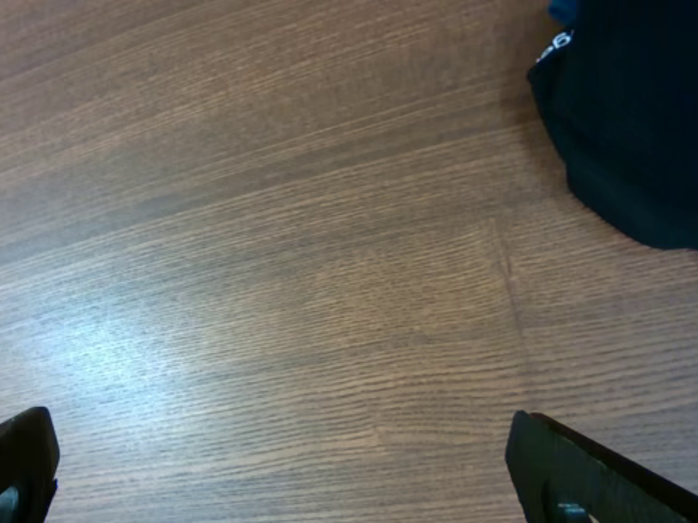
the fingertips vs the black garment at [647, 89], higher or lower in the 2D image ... lower
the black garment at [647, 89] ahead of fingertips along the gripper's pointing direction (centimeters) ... 14
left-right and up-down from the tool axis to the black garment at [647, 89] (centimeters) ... right 15, then up 5
